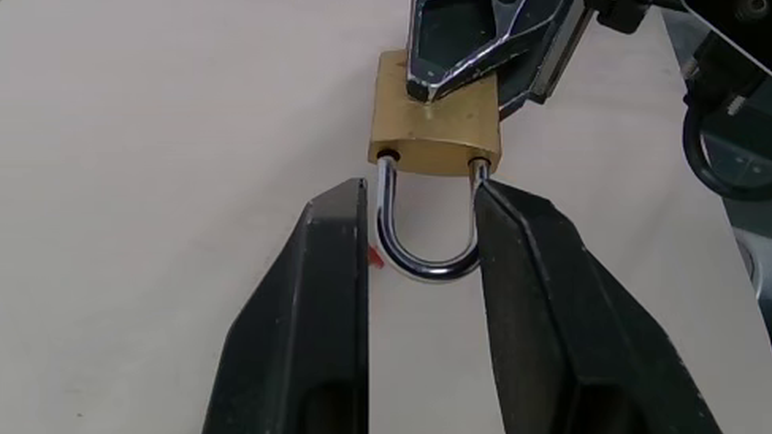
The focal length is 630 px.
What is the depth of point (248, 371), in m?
0.063
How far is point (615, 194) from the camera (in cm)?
28.0
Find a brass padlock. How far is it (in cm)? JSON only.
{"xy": [439, 137], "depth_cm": 10.9}
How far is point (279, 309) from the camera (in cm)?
6.9
